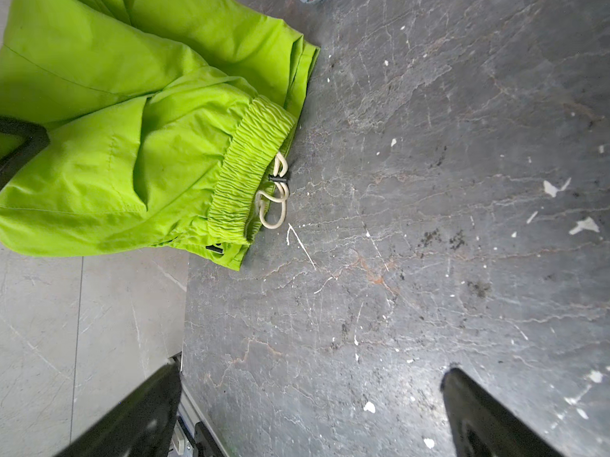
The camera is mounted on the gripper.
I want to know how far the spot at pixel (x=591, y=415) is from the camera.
~13.5 cm

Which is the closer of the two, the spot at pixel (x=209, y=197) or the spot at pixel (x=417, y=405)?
The spot at pixel (x=417, y=405)

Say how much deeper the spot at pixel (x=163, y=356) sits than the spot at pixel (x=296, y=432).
~36.1 cm

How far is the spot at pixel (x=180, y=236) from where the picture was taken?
~33.3 cm

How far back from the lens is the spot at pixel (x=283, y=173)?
~32.2 cm

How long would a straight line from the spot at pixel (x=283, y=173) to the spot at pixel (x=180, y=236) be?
~14.5 cm

